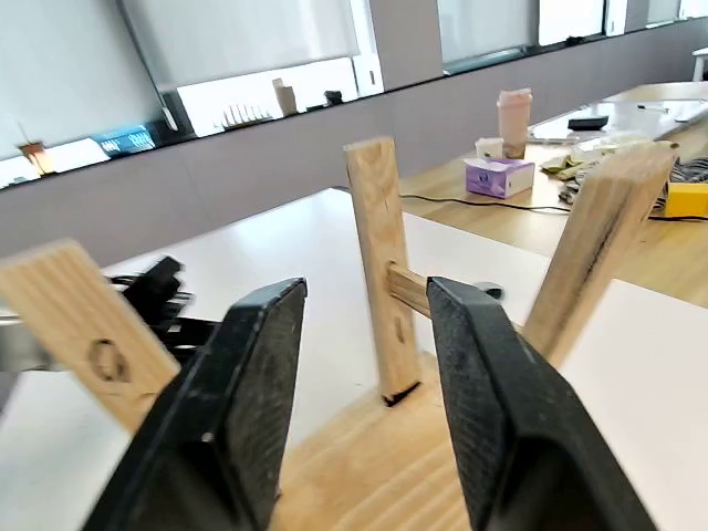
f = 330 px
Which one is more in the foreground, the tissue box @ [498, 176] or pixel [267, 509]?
Pretty sure it's pixel [267, 509].
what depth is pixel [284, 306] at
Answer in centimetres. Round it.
About 8 centimetres.
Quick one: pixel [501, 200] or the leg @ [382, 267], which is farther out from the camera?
Pixel [501, 200] sits farther back.
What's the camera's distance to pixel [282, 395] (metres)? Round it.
The depth is 0.08 metres.
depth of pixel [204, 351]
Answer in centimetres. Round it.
Estimated at 6 centimetres.
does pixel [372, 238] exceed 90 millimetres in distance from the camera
Yes
